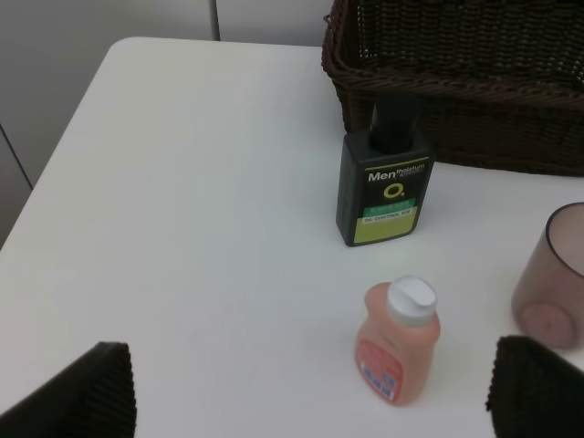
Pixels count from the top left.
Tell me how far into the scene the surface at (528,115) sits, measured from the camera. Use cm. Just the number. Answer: 52.2
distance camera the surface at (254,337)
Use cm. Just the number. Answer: 46.8
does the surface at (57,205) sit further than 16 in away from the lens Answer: Yes.
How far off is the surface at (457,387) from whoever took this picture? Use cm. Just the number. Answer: 44.1
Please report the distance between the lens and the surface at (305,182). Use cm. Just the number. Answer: 58.4
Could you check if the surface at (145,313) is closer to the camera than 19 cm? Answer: No.
